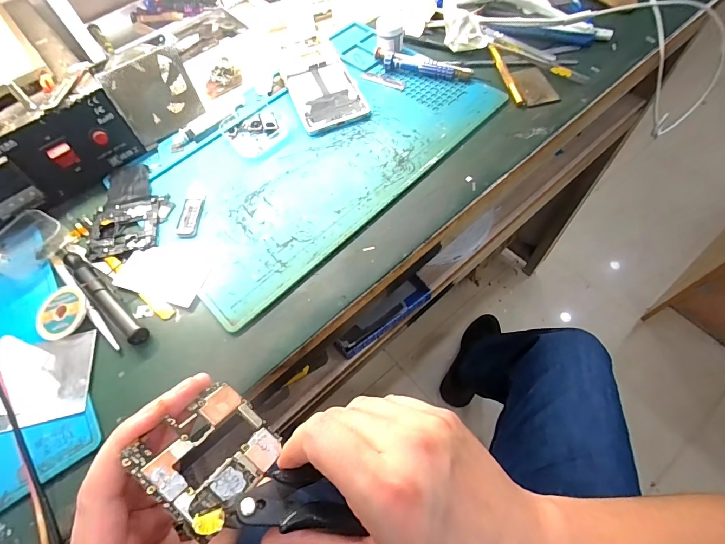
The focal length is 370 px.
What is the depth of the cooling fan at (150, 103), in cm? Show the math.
Edges: (130, 59), (174, 133)
Physical span across the view ≈ 9.0 cm
Span in pixels = sqrt((174 - 130)^2 + (133 - 59)^2) = 86 px
Depth = focal length * physical span / span in pixels = 370 * 9.0 / 86 = 38.7 cm
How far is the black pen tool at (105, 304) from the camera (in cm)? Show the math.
Edges: (64, 252), (143, 343)
Physical span across the view ≈ 10.5 cm
Span in pixels = sqrt((143 - 64)^2 + (343 - 252)^2) = 121 px
Depth = focal length * physical span / span in pixels = 370 * 10.5 / 121 = 32.1 cm
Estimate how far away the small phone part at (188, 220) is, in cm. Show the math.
Edges: (195, 198), (184, 238)
Physical span across the view ≈ 4.1 cm
Span in pixels = sqrt((195 - 184)^2 + (238 - 198)^2) = 41 px
Depth = focal length * physical span / span in pixels = 370 * 4.1 / 41 = 37.0 cm
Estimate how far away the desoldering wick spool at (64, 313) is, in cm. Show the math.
Edges: (63, 286), (63, 338)
Physical span across the view ≈ 4.4 cm
Span in pixels = 338 - 286 = 52 px
Depth = focal length * physical span / span in pixels = 370 * 4.4 / 52 = 31.3 cm
